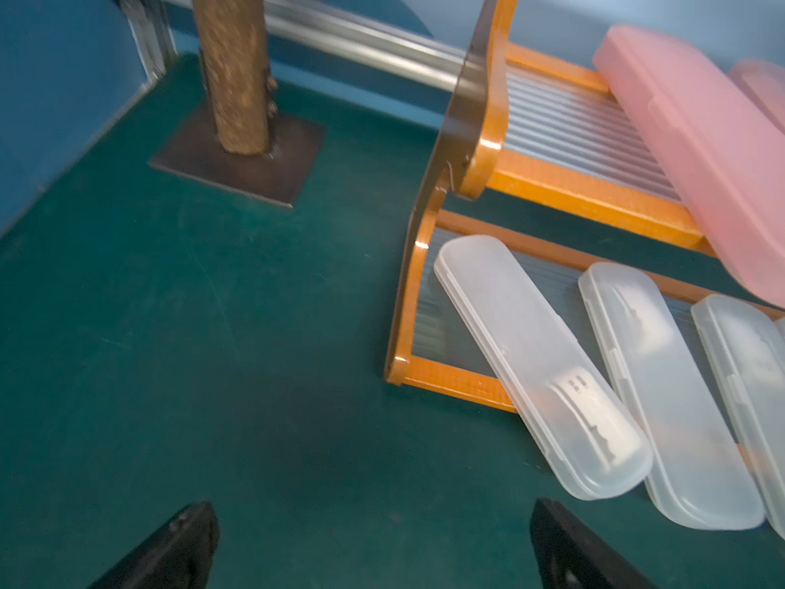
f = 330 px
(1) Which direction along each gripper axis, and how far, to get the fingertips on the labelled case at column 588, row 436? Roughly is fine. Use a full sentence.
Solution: The TCP reaches the labelled case at column 588, row 436 after a tool-frame translation of 0.14 m right, 0.08 m down and 0.10 m forward.
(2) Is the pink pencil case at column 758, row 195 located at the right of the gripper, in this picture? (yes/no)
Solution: yes
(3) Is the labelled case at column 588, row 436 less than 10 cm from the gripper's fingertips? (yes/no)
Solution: no
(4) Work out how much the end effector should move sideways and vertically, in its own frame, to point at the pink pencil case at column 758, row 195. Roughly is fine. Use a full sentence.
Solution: The in-plane displacement from the gripper axis to the pink pencil case at column 758, row 195 amounts to 0.16 m right and 0.07 m up.
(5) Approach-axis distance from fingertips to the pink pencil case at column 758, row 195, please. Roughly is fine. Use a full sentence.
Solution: In the gripper's forward direction, the gap from the tips to the pink pencil case at column 758, row 195 measures 0.08 m.
